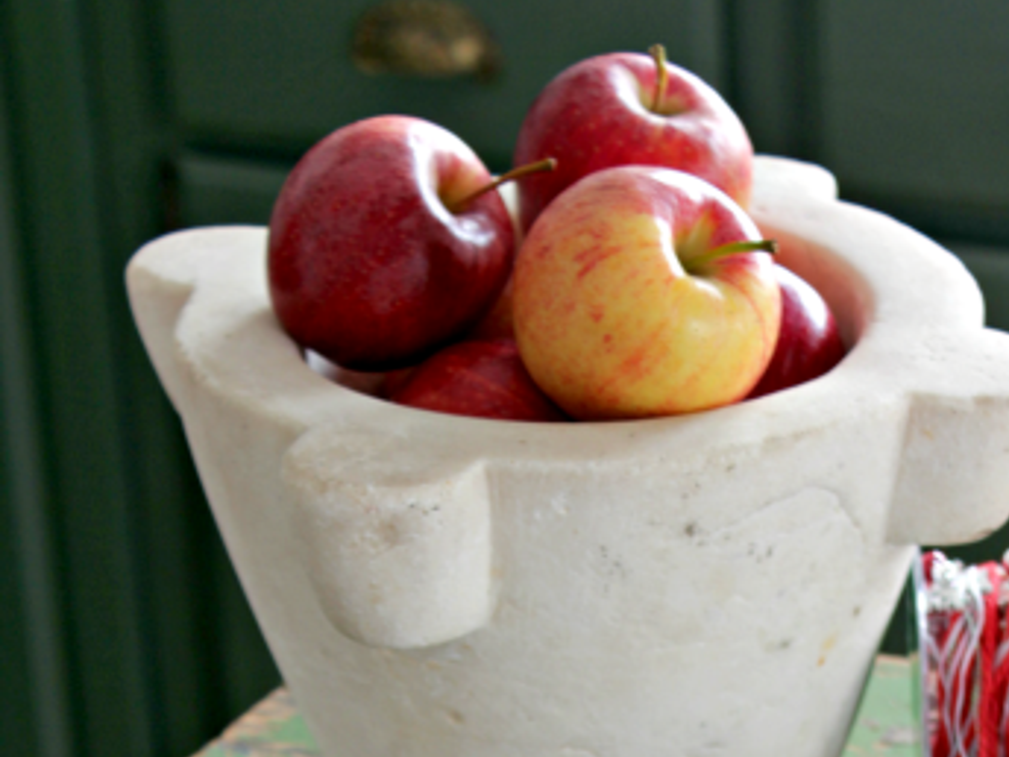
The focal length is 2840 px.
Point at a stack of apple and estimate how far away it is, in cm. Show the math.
Position in the image: (576, 277)
Endpoints: (271, 253), (822, 300)
Apparent size = sqrt((822 - 271)**2 + (300 - 253)**2) = 553 px
Physical size ~ 16.2 cm
Distance = focal length * physical size / apparent size = 2840 * 16.2 / 553 = 83.2 cm
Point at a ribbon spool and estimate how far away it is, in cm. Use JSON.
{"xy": [1001, 685], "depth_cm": 86.9}
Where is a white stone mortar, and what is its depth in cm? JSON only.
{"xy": [596, 564], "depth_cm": 77.9}
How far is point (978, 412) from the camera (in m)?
0.80
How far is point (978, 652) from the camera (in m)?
0.87
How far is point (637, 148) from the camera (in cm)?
85.9
